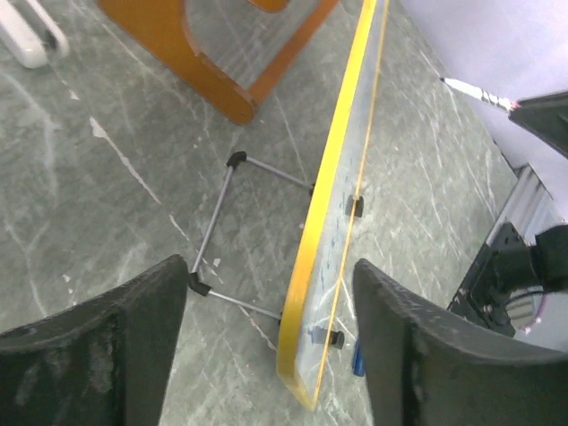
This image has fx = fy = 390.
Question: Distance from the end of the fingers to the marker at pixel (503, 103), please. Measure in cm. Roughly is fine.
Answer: roughly 32 cm

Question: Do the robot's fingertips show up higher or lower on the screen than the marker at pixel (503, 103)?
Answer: The robot's fingertips are lower in the image.

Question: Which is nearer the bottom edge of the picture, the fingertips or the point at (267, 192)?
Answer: The fingertips are nearer the bottom of the picture than the point at (267, 192).

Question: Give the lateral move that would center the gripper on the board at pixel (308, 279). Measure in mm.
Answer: Should be 14 mm to the right.

